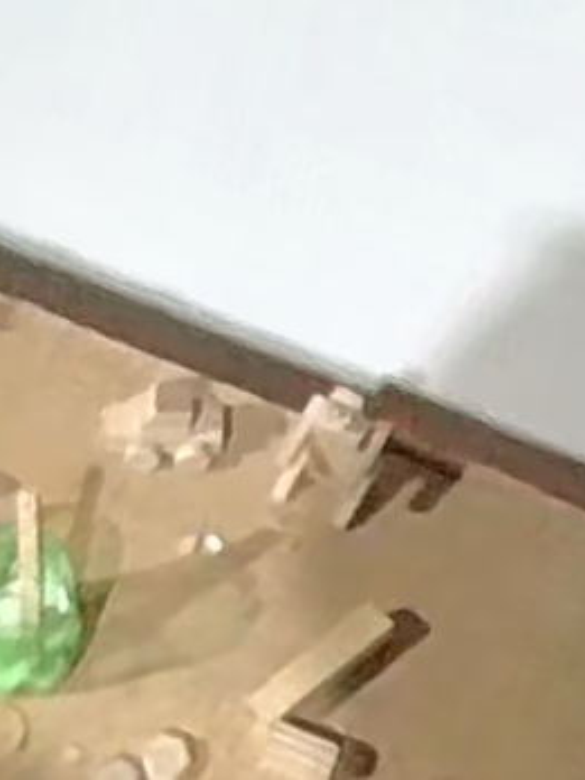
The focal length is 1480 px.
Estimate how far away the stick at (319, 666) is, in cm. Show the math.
Endpoints: (255, 718), (386, 612)
Physical span: about 8.1 cm
Apparent span = sqrt((386 - 255)^2 + (718 - 612)^2) = 169 px
Depth = focal length * physical span / apparent span = 1480 * 8.1 / 169 = 70.9 cm
